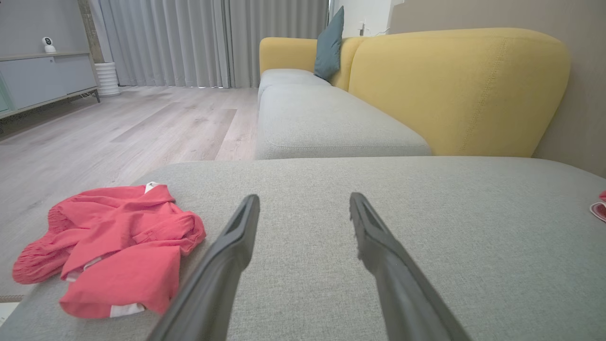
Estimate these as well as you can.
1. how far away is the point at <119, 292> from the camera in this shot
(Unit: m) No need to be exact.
0.18 metres
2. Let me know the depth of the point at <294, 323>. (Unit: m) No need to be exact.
0.20 metres
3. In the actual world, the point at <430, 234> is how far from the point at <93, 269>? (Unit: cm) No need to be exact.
36 centimetres
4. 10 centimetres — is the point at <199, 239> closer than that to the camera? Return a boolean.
false
